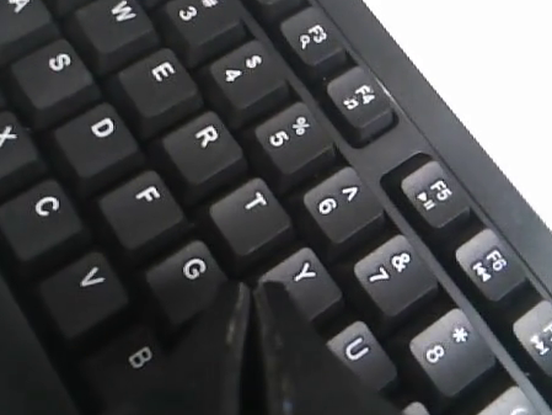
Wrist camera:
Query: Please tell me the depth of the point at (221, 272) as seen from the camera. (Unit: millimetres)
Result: 129 mm
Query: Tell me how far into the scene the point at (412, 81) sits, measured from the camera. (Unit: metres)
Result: 0.150 m
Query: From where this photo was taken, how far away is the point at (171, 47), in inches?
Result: 5.7 in
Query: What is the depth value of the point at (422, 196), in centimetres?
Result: 13.9 cm
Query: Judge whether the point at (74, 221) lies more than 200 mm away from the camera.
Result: no
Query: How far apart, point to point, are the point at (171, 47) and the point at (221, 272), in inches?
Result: 2.2 in
